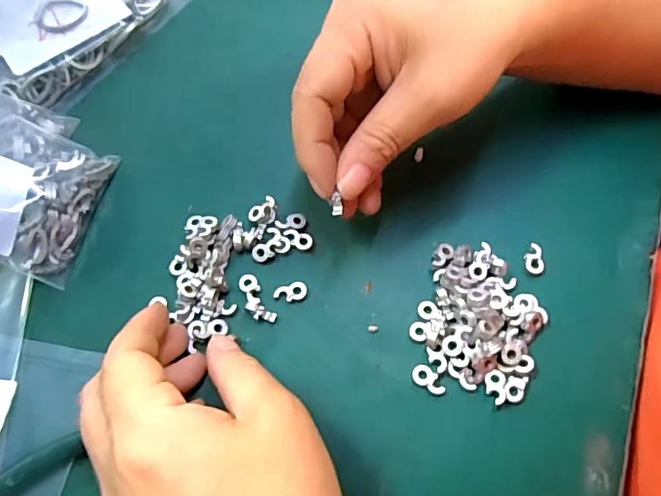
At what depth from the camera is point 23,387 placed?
0.233 m

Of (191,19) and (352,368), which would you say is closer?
(352,368)

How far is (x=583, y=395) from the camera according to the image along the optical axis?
227 mm

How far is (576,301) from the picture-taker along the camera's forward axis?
24.3 centimetres

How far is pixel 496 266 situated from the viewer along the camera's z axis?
0.245 meters

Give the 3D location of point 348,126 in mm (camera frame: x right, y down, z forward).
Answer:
(8, -57, 243)

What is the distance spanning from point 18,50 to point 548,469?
0.345 m

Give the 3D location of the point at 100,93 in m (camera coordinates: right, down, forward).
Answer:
(-0.135, -0.091, 0.303)

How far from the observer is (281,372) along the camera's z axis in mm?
233

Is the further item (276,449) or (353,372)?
(353,372)

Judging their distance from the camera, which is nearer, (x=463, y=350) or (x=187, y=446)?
(x=187, y=446)

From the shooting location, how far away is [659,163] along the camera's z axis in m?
0.279

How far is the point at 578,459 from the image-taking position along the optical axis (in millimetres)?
219

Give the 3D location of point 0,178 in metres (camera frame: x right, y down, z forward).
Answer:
(-0.158, -0.033, 0.247)

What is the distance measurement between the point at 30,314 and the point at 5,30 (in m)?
0.164

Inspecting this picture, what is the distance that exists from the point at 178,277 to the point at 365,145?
112 millimetres

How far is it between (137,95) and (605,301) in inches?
10.89

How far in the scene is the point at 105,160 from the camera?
27.9 centimetres

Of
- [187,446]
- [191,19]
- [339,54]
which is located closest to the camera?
[187,446]

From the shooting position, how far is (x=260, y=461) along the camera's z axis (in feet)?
0.531

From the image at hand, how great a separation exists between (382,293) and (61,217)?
0.535ft

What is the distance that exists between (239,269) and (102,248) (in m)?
0.072

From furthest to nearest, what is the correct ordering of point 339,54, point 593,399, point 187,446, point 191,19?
point 191,19 > point 593,399 > point 339,54 > point 187,446
